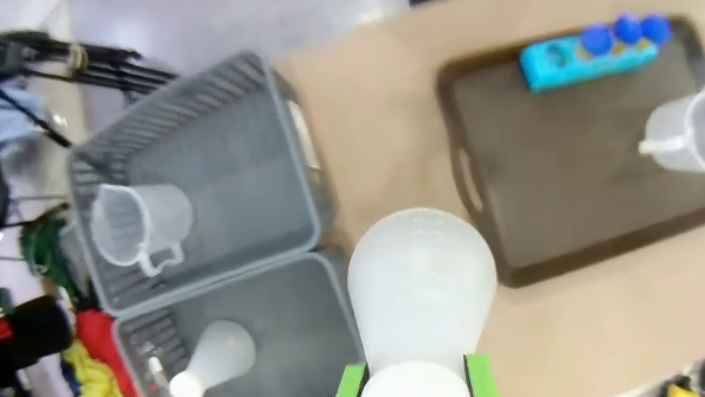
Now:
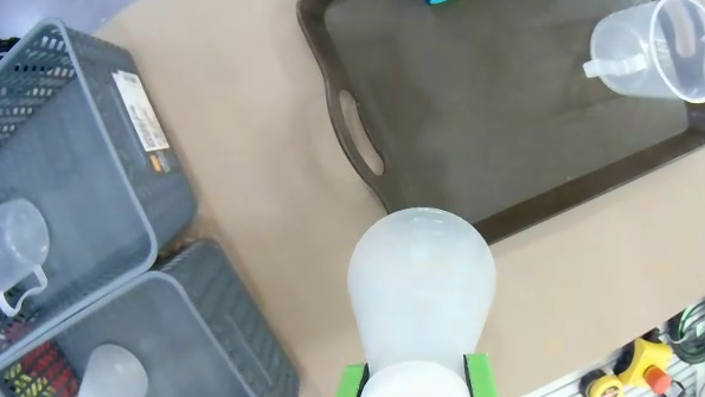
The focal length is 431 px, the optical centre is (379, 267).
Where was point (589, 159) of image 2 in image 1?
[639, 218]
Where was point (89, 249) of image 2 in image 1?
[229, 238]
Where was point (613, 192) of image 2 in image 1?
[656, 247]
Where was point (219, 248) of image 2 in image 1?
[346, 253]
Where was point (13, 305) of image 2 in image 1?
[154, 267]
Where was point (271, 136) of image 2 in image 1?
[401, 173]
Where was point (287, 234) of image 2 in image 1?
hidden
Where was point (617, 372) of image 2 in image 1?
out of view
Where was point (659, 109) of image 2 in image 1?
[697, 182]
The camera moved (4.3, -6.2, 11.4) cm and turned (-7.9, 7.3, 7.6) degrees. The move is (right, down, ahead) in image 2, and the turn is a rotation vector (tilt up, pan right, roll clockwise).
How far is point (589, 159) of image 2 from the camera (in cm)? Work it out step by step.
In image 1: (639, 218)
Lens distortion: too large to triangulate
Depth ≈ 40.1 cm
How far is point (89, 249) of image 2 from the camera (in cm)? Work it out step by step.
In image 1: (229, 238)
Lens distortion: too large to triangulate
Depth ≈ 40.1 cm
